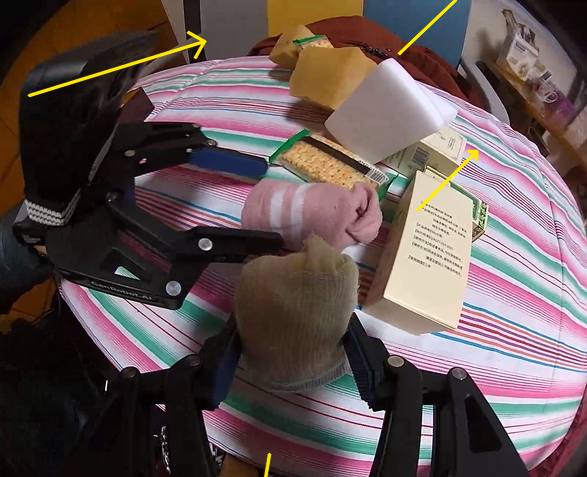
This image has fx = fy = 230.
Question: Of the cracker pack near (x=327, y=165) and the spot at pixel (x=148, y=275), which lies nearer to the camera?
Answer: spot at pixel (x=148, y=275)

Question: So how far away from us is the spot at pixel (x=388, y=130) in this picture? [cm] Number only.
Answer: 14.8

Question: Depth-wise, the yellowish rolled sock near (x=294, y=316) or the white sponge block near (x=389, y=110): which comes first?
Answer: yellowish rolled sock

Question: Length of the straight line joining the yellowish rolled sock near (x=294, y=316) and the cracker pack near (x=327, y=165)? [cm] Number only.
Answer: 15.3

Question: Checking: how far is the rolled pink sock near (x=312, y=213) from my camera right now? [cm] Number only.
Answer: 15.1

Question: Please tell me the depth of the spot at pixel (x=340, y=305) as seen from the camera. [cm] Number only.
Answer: 9.7

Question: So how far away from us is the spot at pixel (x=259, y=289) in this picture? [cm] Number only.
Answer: 9.8

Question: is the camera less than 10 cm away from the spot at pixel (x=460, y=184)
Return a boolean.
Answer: False

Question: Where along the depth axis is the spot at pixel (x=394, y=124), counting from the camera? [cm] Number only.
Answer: 13.9

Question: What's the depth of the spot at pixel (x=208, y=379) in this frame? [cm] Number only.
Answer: 6.9

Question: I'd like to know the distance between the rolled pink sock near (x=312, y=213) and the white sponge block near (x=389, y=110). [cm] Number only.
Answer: 10.2

